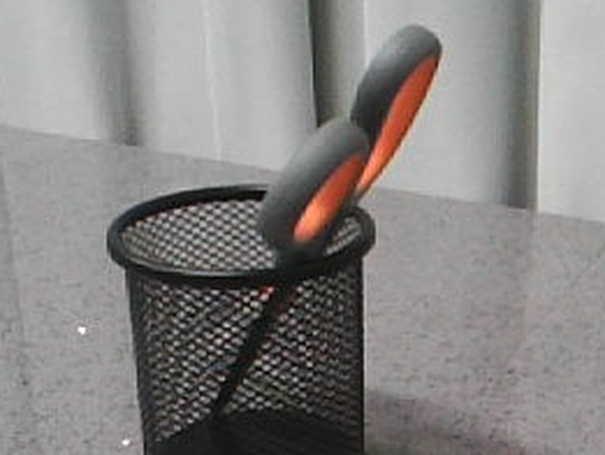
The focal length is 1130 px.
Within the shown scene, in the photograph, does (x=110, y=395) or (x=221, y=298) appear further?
(x=110, y=395)

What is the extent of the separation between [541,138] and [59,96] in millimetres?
361

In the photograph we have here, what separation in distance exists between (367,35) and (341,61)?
0.05 metres

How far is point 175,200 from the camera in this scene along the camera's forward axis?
1.389 feet

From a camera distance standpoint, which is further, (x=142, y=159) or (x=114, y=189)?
(x=142, y=159)

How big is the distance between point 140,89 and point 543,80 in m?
0.31

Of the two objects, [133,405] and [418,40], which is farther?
[133,405]

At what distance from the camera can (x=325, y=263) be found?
360 mm

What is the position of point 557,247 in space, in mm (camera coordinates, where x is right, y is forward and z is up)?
(144, 632, -10)

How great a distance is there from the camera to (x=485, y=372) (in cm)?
49.3

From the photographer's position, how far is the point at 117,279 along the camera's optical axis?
604mm

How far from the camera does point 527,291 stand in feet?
1.89

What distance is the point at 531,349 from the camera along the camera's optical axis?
514mm

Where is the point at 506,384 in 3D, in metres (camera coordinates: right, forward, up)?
(0.088, 0.483, -0.068)

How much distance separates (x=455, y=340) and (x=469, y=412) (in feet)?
0.23

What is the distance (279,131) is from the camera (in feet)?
2.53

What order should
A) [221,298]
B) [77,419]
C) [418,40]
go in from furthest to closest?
[77,419] → [221,298] → [418,40]

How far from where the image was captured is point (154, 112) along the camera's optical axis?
853 mm

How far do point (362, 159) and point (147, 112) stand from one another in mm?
553

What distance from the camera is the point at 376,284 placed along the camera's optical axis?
589 mm

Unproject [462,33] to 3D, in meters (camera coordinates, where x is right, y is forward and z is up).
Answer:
(0.096, 0.690, 0.117)

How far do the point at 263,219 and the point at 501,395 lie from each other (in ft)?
0.61

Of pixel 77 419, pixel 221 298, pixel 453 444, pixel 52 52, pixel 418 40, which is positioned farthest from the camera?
pixel 52 52
